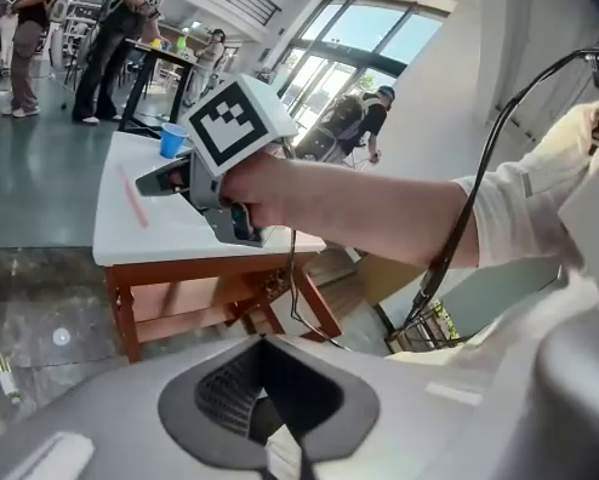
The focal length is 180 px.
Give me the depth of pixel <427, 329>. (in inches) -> 83.6in
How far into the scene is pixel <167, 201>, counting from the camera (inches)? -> 11.5in
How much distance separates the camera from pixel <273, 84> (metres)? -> 3.782m
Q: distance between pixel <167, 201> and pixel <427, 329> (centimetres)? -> 297.7cm
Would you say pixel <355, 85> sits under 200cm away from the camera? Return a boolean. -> False
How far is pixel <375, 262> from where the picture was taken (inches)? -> 93.4in
